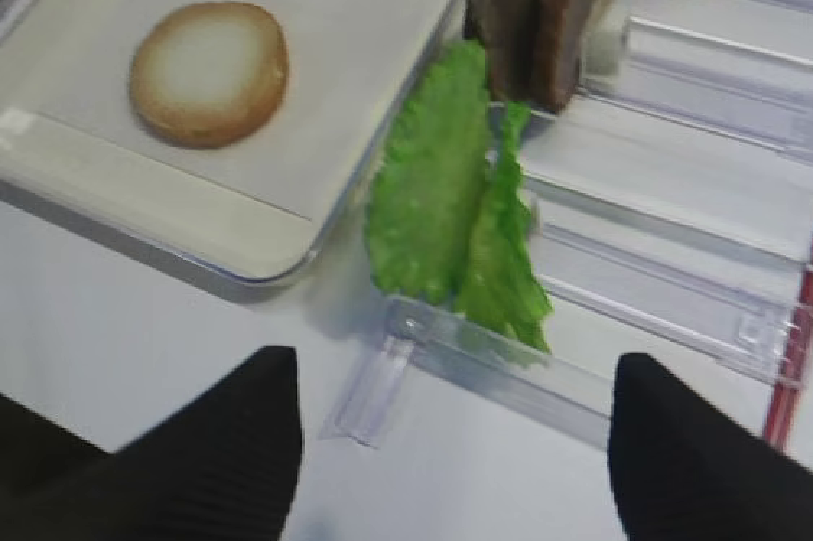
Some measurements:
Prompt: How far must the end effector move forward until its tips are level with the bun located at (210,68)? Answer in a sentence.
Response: For the fingertips to be even with the bun located at (210,68), the arm must advance 315 mm.

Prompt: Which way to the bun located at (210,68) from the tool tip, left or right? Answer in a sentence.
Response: The lateral correction needed for the bun located at (210,68) is to the left.

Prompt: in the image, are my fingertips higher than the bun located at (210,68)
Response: No.

